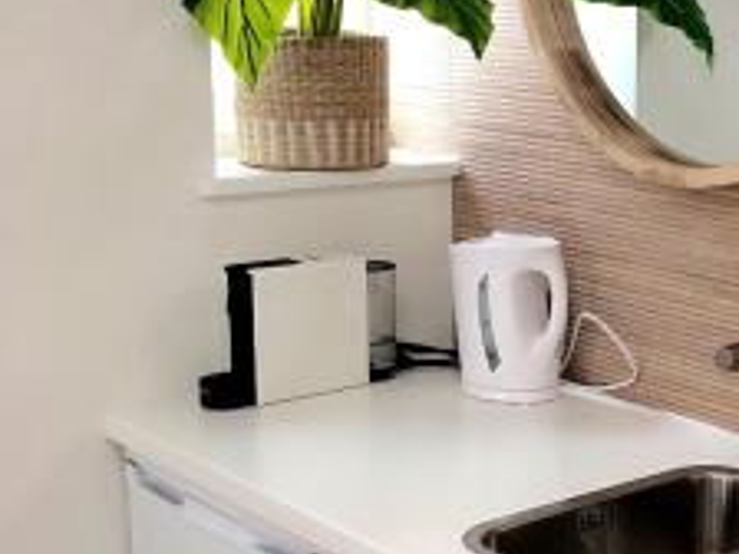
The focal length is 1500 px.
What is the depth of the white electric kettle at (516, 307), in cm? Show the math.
Opposite edges: (509, 231), (509, 403)
True span ≈ 25.1 cm
Span in the image = 403 - 231 = 172 px
Depth = focal length * true span / span in the image = 1500 * 25.1 / 172 = 218.9 cm
